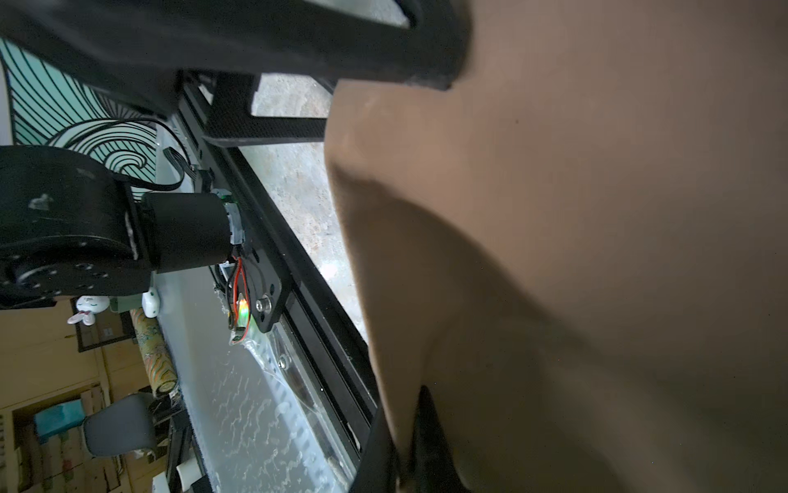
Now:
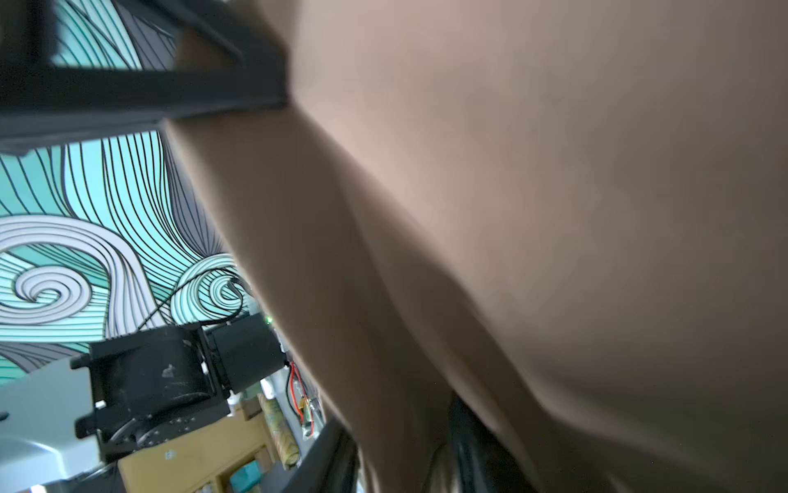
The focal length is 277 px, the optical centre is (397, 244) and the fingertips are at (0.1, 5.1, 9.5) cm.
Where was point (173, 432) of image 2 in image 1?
[70, 286]
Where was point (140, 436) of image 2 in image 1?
[22, 273]
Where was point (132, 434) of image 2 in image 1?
[9, 269]
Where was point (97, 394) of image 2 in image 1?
out of view
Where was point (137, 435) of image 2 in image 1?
[17, 271]
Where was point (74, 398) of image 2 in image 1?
out of view
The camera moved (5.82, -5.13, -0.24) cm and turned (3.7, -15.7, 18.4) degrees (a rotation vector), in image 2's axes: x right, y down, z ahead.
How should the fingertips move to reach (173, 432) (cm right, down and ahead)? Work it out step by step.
Same point in image 1: (70, 286)
Lens distortion: small, but non-square pixels can throw off triangulation
Depth ≈ 22.9 cm
Right of the camera ≈ -18.7 cm
Down from the camera ≈ 14.6 cm
Offset = (right, down, depth) - fingertips = (-18.7, 14.6, 22.9) - (0.1, 5.1, 9.5) = (-18.8, 9.5, 13.4) cm
Would closing now pinch that exact spot? no
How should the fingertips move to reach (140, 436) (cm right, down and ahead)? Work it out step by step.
Same point in image 1: (22, 273)
Lens distortion: small, but non-square pixels can throw off triangulation
Depth ≈ 21.1 cm
Right of the camera ≈ -19.8 cm
Down from the camera ≈ 13.7 cm
Offset = (right, down, depth) - fingertips = (-19.8, 13.7, 21.1) - (0.1, 5.1, 9.5) = (-19.9, 8.6, 11.6) cm
Would closing now pinch that exact spot? no
